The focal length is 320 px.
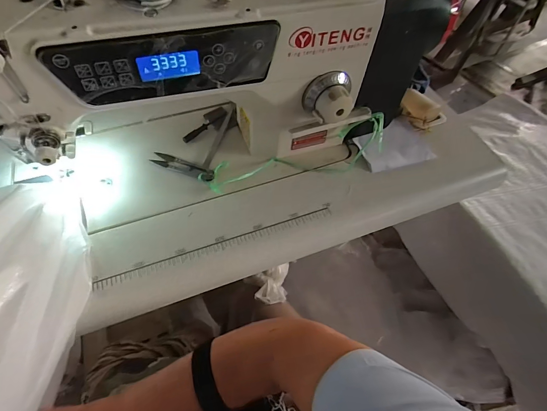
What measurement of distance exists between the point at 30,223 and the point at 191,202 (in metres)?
0.172

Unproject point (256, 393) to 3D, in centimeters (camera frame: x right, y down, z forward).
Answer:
(-1.6, 17.6, 30.4)

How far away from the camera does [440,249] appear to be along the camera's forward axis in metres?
0.705

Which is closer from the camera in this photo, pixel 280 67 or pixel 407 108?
pixel 280 67

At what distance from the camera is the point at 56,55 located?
0.879 ft

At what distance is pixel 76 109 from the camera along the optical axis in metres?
0.316

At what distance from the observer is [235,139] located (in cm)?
50.3

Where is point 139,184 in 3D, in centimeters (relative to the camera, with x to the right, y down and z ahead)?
(-18.3, -2.9, 44.4)

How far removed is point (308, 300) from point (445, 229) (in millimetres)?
334

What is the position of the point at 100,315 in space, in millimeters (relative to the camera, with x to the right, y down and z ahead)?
(-195, 124, 366)

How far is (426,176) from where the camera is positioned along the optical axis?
1.509 ft

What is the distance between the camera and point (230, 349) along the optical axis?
0.322 metres

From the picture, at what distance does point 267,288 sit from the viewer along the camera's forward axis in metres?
0.575

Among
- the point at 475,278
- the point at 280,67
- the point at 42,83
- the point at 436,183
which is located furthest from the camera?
the point at 475,278

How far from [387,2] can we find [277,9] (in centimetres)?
12.9

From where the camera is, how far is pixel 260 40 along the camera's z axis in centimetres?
31.9

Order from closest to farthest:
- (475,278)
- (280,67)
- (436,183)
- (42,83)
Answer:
(42,83) < (280,67) < (436,183) < (475,278)

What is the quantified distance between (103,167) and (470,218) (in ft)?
2.077

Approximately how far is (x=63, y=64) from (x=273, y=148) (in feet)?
0.868

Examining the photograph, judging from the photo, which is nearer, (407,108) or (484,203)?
(407,108)

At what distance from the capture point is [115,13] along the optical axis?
0.922 ft

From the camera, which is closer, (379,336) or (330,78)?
(330,78)

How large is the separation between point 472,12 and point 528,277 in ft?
4.417
